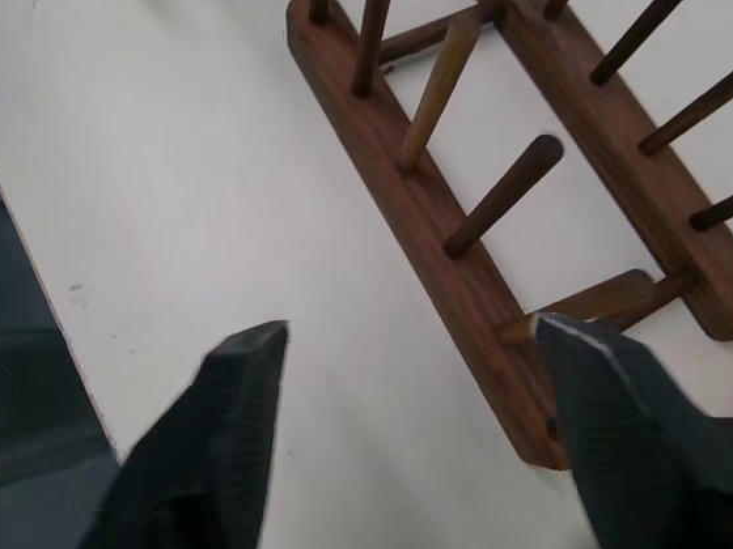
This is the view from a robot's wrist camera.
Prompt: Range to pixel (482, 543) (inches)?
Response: Roughly 7.5in from the viewpoint.

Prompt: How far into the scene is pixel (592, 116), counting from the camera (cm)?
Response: It's about 23.4cm away.

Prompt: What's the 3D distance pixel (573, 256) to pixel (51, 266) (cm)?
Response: roughly 21.5cm

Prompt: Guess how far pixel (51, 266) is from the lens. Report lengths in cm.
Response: 19.8cm from the camera.

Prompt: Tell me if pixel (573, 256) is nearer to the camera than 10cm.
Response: no

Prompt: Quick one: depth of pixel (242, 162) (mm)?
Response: Maybe 221mm.

